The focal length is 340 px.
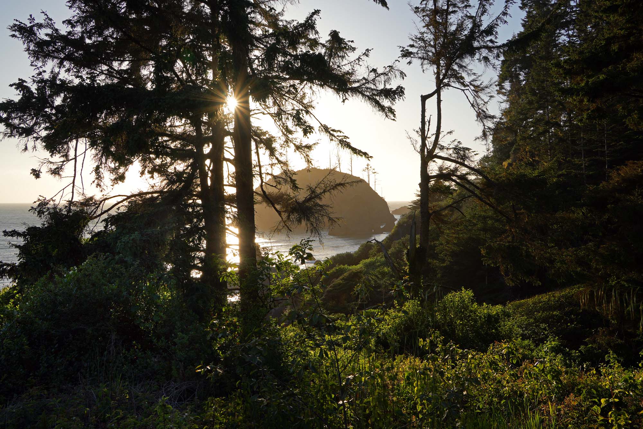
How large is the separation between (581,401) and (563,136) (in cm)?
2127

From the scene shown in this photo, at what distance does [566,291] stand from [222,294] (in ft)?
40.2

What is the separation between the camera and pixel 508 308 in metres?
11.5

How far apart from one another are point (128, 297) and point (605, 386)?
640 cm

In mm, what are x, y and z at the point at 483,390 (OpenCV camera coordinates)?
(1868, 2029, 3955)

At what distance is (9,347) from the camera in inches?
165

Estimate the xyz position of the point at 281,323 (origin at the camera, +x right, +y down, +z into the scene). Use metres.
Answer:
(-0.44, 1.20, 3.79)

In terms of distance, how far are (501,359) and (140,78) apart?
1176 cm

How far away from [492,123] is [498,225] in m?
4.09

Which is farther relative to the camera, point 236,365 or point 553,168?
point 553,168

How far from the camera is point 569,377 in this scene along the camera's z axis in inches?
176

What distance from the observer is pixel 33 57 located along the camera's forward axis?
8430 millimetres

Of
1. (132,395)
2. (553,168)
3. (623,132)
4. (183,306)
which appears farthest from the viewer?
(623,132)

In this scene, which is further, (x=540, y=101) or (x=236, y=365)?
(x=540, y=101)

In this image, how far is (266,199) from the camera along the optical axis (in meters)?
10.9

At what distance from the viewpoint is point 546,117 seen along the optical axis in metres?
21.4

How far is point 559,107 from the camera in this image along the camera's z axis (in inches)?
796

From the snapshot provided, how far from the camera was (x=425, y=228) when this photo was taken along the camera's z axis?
12.2 meters

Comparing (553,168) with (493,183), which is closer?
(493,183)

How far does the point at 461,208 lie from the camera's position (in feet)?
85.3

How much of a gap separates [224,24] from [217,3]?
1.18m

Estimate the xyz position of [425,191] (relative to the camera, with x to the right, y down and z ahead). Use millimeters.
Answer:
(3764, -847, 12367)

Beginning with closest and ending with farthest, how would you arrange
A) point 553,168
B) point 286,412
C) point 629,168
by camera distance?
point 286,412 → point 629,168 → point 553,168
